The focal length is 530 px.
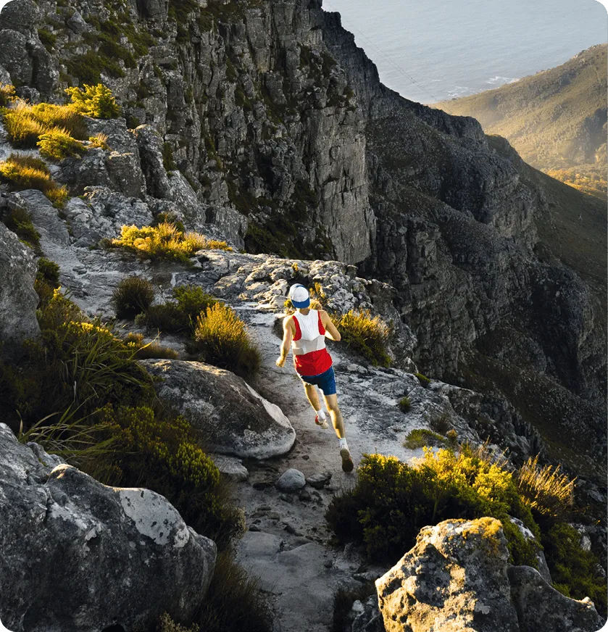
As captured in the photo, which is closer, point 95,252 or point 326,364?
point 326,364

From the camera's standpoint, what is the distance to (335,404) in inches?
324

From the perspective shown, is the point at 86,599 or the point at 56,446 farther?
the point at 56,446

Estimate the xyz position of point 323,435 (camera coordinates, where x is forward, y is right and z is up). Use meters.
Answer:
(8.73, 0.32, -1.98)

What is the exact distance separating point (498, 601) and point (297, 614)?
208 cm

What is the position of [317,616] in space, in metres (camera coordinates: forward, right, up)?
(5.27, 0.14, -3.01)

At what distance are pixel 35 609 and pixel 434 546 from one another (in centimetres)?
315

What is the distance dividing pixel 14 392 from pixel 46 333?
1.39m

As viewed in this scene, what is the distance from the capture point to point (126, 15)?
39.7m

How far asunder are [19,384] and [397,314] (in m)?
11.9

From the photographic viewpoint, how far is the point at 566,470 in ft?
172

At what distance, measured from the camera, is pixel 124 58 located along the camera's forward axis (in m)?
35.2

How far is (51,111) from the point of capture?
2073cm

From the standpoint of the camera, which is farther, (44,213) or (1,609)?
(44,213)

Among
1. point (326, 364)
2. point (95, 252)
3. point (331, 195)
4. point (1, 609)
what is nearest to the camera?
point (1, 609)

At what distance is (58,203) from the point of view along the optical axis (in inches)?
637

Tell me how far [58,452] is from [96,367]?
2129 millimetres

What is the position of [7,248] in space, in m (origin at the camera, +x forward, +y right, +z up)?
(7.22, -4.07, 0.93)

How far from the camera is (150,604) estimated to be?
4.29 meters

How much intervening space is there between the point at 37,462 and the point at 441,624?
3581 millimetres

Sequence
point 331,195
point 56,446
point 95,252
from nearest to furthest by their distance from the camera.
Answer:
point 56,446, point 95,252, point 331,195

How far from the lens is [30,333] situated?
7238mm

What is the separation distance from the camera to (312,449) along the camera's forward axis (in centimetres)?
836
